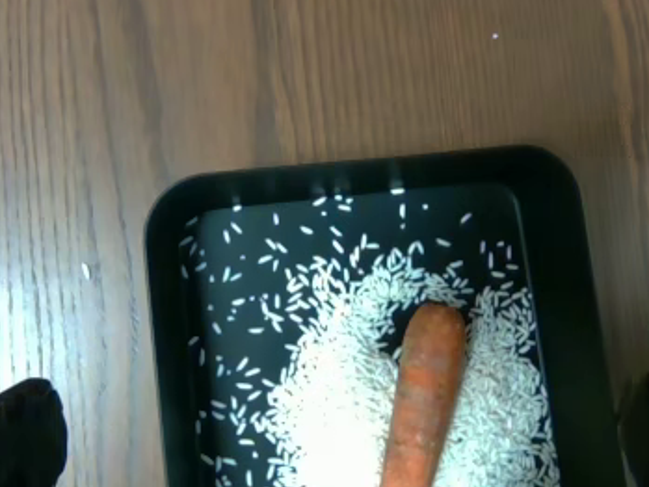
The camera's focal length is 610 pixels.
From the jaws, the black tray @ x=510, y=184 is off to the right as seen in the photo.
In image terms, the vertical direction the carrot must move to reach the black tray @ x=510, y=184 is up.
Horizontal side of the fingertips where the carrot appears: right
